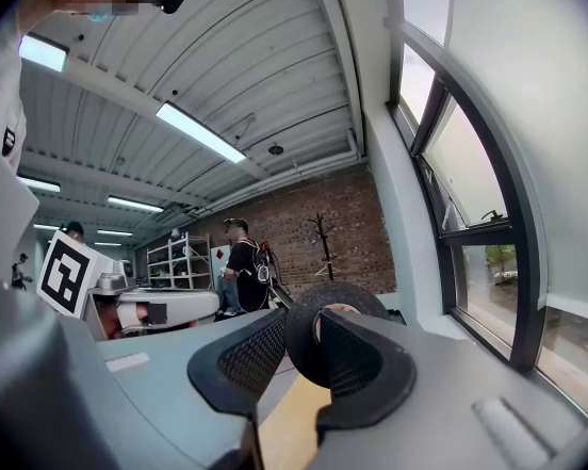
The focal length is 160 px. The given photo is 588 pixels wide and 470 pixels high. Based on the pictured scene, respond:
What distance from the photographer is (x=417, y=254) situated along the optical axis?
3.853 feet

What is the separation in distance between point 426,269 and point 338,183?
1.989m

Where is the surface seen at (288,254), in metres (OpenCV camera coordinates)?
(-0.110, 0.358, 2.984)

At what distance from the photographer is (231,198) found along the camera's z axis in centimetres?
322.2

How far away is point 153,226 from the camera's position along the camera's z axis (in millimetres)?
4611

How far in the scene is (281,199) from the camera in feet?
10.232

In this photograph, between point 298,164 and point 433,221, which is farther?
point 298,164

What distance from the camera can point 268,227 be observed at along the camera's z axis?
125.96 inches

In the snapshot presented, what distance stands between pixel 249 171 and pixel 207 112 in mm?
1307

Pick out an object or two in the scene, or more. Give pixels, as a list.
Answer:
- tape (303, 344)

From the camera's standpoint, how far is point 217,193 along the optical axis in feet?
12.448

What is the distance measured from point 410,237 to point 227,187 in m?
3.668

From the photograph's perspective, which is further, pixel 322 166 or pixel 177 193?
pixel 177 193

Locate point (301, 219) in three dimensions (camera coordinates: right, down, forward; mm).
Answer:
(145, -292, 2912)

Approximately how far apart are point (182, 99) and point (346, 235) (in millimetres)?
2876

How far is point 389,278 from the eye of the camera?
2230 millimetres

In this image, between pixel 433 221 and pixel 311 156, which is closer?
pixel 433 221

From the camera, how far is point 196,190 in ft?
11.168
